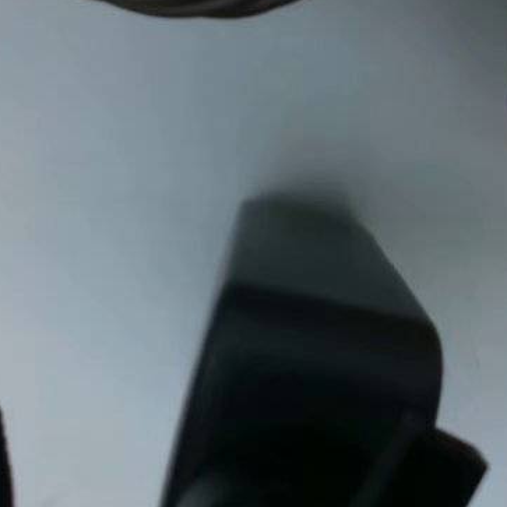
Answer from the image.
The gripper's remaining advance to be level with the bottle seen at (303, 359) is 0.2 in.
